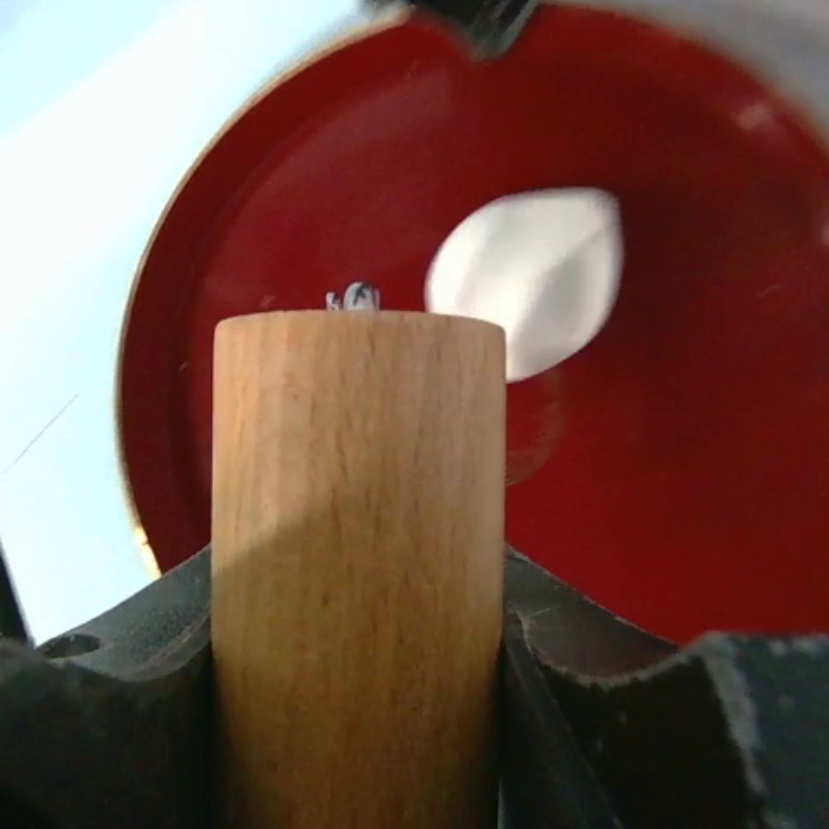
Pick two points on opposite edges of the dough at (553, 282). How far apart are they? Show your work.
True size: about 6.5 cm
Edges: (475, 213), (601, 325)
Apparent size = sqrt((601 - 475)^2 + (325 - 213)^2) = 169 px
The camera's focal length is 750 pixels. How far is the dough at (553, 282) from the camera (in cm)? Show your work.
Distance = focal length * true size / apparent size = 750 * 6.5 / 169 = 28.8 cm
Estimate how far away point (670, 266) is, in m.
0.275
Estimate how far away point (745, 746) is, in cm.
3.8
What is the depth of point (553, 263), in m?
0.277
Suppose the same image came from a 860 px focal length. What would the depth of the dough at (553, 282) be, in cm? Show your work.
Distance = focal length * true size / apparent size = 860 * 6.5 / 169 = 33.1 cm
